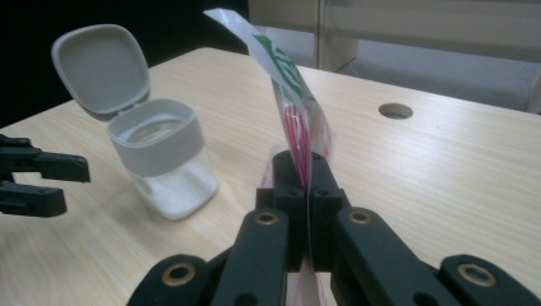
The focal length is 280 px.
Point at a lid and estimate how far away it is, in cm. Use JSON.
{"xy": [96, 54], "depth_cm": 24.8}
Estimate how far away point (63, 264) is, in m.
0.26
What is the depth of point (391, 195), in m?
0.29
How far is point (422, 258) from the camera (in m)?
0.24
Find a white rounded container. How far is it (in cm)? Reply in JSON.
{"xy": [170, 190], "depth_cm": 26.6}
